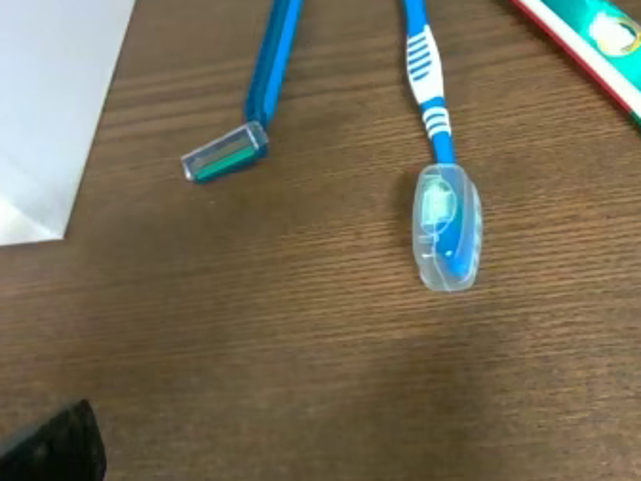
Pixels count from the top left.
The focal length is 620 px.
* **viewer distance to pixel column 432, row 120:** 8.6 in
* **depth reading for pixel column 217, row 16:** 11.7 in
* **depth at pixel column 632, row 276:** 7.0 in
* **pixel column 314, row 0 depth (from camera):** 11.1 in
